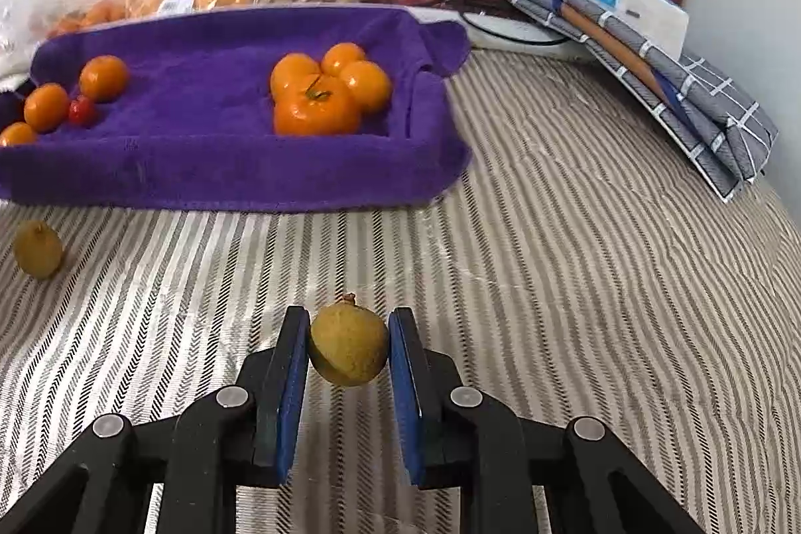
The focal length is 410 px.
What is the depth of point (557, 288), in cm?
15.9
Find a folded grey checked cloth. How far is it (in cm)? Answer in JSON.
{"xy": [673, 83], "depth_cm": 21.3}
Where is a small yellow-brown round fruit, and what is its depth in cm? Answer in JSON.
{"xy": [348, 348], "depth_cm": 10.2}
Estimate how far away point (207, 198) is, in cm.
18.9
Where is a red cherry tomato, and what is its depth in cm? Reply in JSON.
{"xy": [81, 111], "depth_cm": 24.1}
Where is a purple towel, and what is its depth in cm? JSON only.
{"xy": [209, 169], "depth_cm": 18.0}
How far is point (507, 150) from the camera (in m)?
0.229
